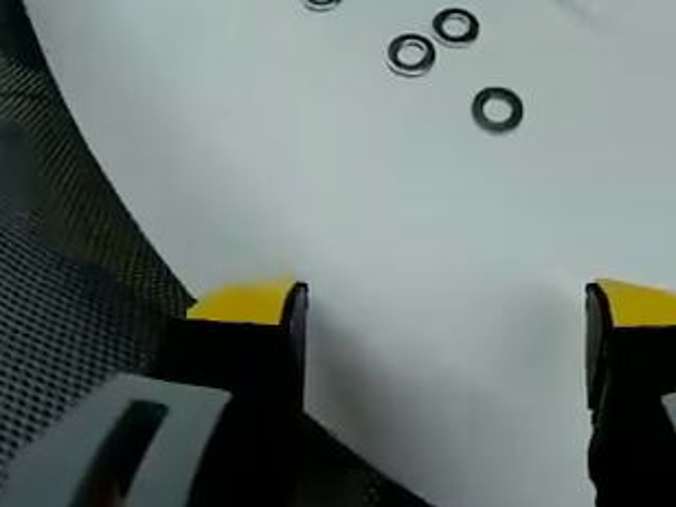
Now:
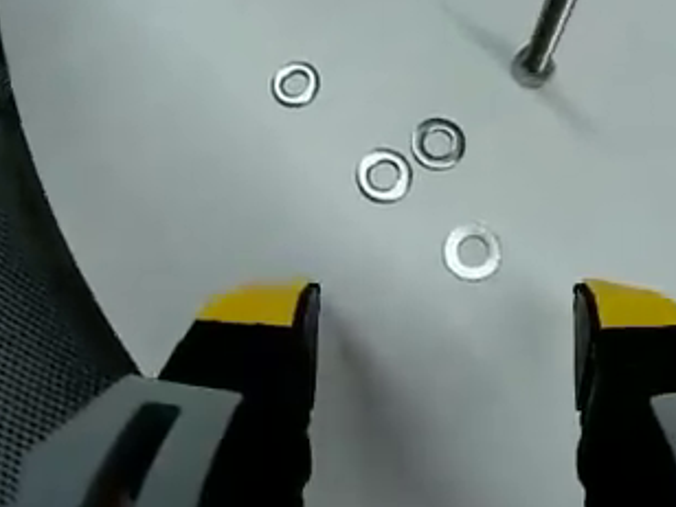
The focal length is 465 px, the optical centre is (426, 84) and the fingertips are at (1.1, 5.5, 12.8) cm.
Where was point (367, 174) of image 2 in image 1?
[394, 55]
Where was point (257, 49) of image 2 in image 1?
out of view
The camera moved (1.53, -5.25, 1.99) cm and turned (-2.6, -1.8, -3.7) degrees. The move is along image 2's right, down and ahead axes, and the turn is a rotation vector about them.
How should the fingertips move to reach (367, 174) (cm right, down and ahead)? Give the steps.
Same point in image 1: (394, 55)
Lens distortion: small
Without the rotation = (394, 55) rotated by (2.6, 1.8, 3.7) degrees = (411, 32)
Shift in y = 32 - 174 = -142 px
Pixels from centre = 32 - 84 = -52 px
Depth = (focal length * move down - pixels from centre * move ahead) / shift = (465 * (-5.25) - (-52) * 1.99) / (-142) = (-2441.25 - (-103.48)) / (-142) = -2337.77 / (-142) = 16.5 cm
Right of the camera = (x - centre x) * depth / focal length = (367 - 426) * 16.5 / 465 = -2.1 cm
Down from the camera = (y - centre y) * depth / focal length = (174 - 84) * 16.5 / 465 = 3.2 cm
Offset = (right, down, depth) - fingertips = (-2.1, 3.2, 16.5) - (1.1, 5.5, 12.8) = (-3.2, -2.3, 3.7) cm
Between the fingers? no
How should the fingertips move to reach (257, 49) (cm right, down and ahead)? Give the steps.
Same point in image 1: out of view, so can't triangulate
Depth ~ 18.8 cm
Right of the camera ~ -7.2 cm
Down from the camera ~ -1.5 cm
Offset = (right, down, depth) - fingertips = (-7.2, -1.5, 18.8) - (1.1, 5.5, 12.8) = (-8.3, -7.0, 6.0) cm
Between the fingers? no
